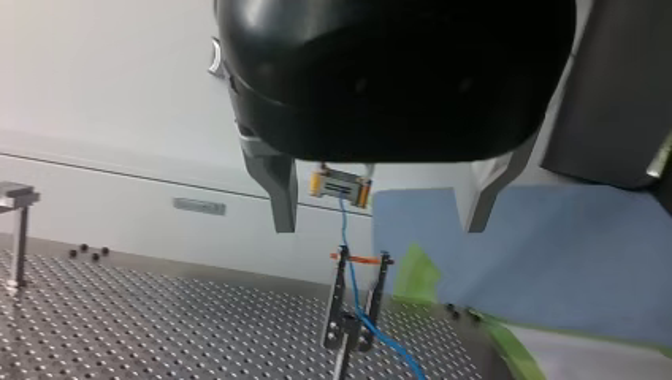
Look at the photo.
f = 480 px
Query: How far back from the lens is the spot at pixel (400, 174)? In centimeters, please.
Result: approximately 127.8 centimeters
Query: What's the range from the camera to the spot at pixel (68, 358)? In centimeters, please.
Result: approximately 41.2 centimeters
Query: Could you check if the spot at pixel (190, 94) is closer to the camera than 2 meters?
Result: yes
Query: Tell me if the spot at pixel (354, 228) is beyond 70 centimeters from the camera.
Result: yes
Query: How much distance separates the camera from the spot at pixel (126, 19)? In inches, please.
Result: approximately 50.3 inches
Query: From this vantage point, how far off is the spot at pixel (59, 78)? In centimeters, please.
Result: approximately 129.3 centimeters
